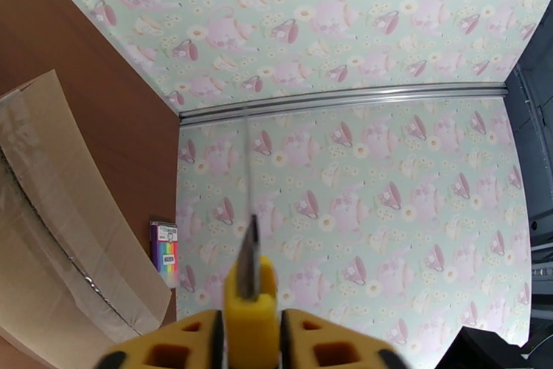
<question>Operator question: is the box at (68, 285) on the right of the gripper? True or false?</question>
<answer>false</answer>
